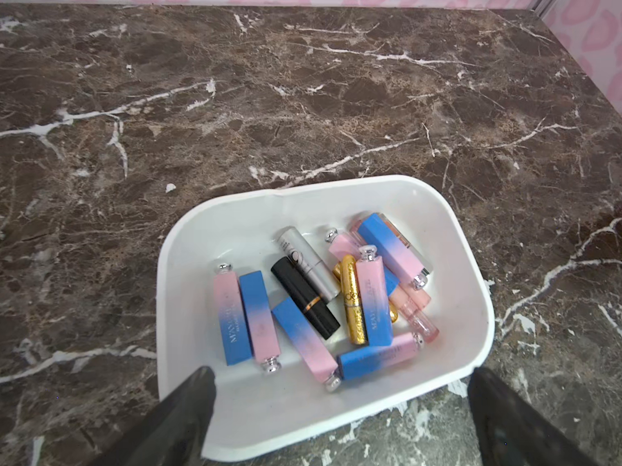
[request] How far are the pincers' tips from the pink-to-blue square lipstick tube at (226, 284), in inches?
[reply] around 6.8 in
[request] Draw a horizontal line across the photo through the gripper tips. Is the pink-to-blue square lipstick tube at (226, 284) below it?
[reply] no
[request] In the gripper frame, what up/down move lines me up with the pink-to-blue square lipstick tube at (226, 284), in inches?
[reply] down: 2.4 in
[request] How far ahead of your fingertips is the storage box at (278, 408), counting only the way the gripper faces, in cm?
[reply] around 7.0 cm
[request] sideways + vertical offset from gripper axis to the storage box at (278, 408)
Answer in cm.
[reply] left: 4.9 cm; down: 13.1 cm
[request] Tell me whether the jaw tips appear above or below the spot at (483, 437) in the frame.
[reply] above
